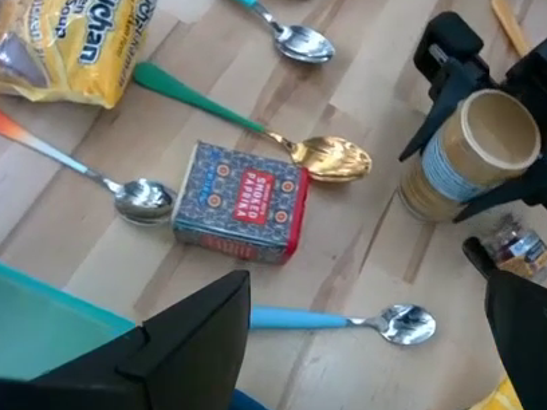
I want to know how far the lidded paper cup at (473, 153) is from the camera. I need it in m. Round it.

I'd say 0.26 metres.

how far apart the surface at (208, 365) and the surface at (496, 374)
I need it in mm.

Close to 321 millimetres.

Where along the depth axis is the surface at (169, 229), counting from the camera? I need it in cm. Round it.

32 centimetres or so.

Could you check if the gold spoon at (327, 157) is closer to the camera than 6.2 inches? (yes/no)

No.

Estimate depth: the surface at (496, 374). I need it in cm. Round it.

Approximately 32 centimetres.

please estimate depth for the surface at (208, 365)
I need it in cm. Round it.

Roughly 8 centimetres from the viewpoint.

